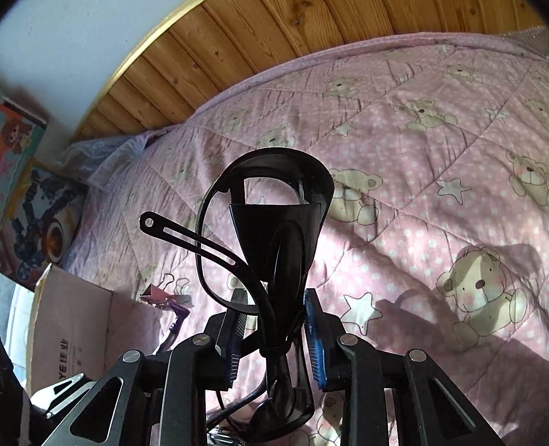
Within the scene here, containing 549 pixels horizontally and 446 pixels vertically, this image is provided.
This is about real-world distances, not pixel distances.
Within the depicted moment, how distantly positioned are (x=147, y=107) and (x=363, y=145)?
0.571m

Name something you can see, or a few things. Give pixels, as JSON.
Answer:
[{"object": "cardboard box", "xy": [74, 325]}]

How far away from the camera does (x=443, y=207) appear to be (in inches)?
5.45

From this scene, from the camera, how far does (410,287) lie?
0.124m

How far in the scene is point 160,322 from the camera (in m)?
0.227

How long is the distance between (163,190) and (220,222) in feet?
0.646

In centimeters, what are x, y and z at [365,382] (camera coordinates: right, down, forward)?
(2.7, 4.7, 5.4)

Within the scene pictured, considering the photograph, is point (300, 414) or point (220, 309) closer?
point (300, 414)

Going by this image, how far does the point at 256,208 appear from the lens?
0.093 meters

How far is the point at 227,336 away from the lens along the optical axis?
3.18 inches

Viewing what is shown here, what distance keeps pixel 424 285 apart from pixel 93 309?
1.386 ft

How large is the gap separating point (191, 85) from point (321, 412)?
0.591 metres

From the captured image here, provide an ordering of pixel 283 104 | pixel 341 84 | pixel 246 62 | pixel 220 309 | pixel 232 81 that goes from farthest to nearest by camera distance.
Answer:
pixel 232 81
pixel 246 62
pixel 283 104
pixel 341 84
pixel 220 309

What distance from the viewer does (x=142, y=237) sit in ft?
1.115

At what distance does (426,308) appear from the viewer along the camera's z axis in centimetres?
11.2

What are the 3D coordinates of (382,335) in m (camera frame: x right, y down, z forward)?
(0.067, 0.068, 0.121)

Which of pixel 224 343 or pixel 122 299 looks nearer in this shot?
pixel 224 343

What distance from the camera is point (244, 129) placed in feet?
1.101
